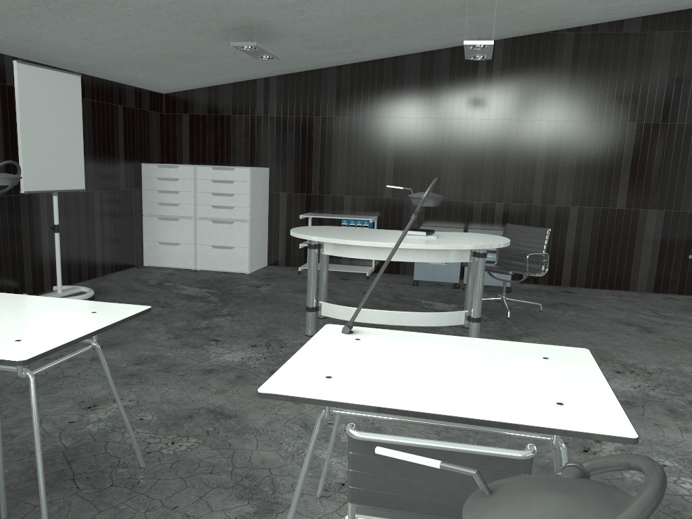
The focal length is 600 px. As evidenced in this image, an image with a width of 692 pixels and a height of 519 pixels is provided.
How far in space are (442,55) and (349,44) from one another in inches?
48.4

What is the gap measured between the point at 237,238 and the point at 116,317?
446 centimetres

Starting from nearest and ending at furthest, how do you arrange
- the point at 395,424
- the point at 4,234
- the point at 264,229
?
1. the point at 395,424
2. the point at 4,234
3. the point at 264,229

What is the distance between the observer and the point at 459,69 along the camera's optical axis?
6.42 meters

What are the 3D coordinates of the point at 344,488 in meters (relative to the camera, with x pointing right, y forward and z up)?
(0.00, 2.32, -0.89)

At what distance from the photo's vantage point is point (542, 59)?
6234mm

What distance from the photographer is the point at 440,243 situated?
12.9 feet

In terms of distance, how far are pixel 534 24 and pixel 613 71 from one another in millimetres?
1004

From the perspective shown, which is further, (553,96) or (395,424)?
(553,96)

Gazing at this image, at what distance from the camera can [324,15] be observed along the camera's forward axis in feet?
15.5

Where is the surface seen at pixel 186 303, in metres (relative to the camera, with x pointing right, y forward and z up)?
(-1.38, 5.18, -0.38)

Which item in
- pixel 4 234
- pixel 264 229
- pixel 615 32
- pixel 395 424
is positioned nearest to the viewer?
pixel 395 424

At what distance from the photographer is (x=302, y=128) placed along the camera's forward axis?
6.86m

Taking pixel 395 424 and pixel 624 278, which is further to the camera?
pixel 624 278

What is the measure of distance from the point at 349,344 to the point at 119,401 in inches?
38.9

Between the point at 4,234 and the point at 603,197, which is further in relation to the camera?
the point at 603,197

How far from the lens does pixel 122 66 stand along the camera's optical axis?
5583 mm

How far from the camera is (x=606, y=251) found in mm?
6369

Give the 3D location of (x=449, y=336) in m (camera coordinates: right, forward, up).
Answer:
(0.36, 2.07, -0.27)

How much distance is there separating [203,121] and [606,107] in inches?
176

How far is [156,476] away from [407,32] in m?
4.56

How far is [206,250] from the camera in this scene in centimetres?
668

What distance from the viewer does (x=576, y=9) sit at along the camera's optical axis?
5.44 meters
